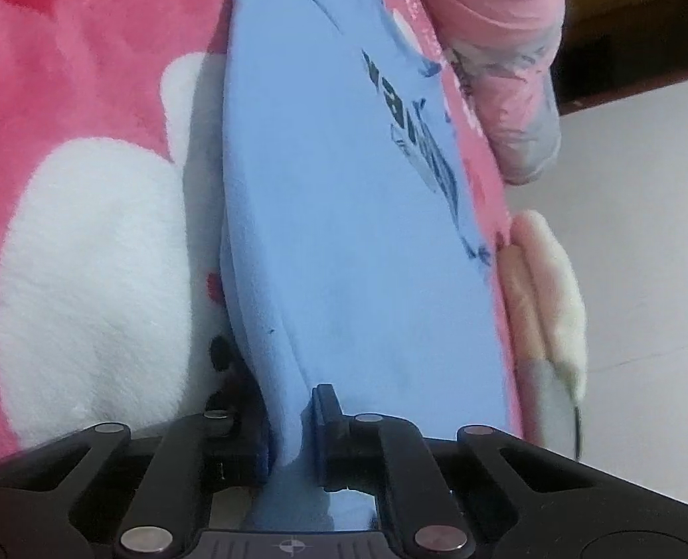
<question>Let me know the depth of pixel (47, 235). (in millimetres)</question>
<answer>Depth: 95 mm.</answer>
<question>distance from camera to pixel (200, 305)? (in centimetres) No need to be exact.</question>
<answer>14 cm from the camera.</answer>
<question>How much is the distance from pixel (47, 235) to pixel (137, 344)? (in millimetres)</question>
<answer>Best guess: 36 mm.</answer>
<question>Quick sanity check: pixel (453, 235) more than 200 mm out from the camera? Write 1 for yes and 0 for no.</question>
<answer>1</answer>
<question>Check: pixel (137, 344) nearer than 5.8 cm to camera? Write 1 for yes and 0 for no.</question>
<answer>0</answer>
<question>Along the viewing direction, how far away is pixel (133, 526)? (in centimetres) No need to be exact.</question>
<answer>6 cm from the camera.</answer>
